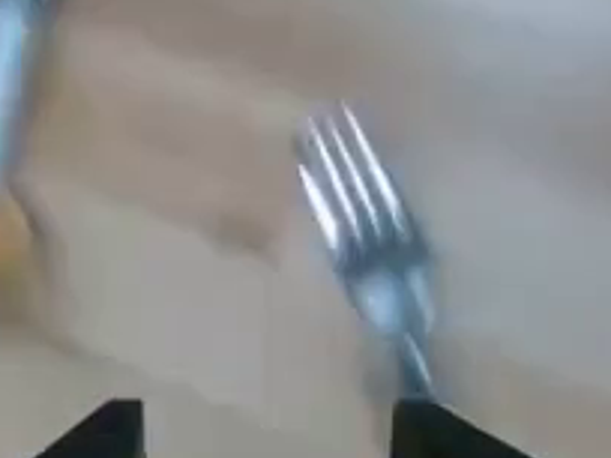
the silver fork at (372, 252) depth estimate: 26.4 centimeters
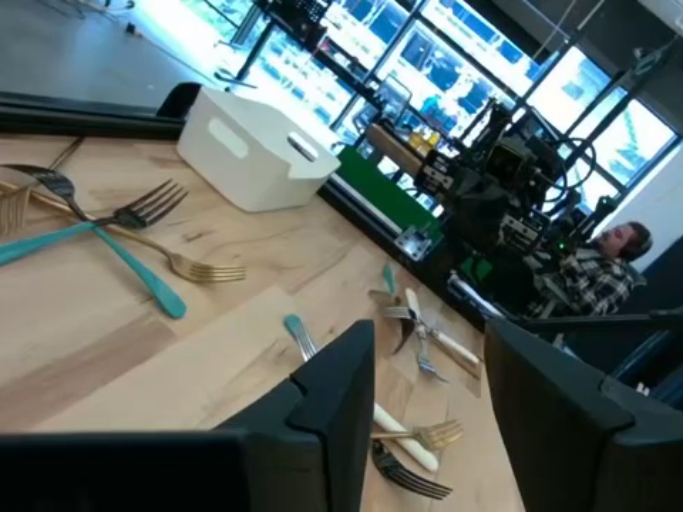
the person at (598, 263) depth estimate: 221.7 centimeters
